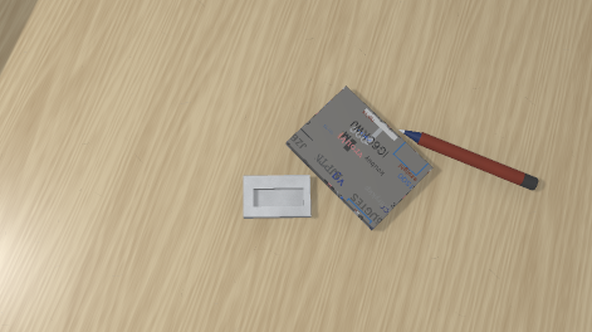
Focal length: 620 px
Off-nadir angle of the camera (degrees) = 13
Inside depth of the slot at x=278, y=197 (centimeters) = 0.7
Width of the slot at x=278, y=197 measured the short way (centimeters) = 1.8
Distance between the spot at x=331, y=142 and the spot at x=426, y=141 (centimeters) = 9.8
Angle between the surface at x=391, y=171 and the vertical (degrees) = 90
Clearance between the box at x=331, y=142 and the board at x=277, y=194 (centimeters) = 0.6
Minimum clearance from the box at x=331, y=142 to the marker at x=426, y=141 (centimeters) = 0.7
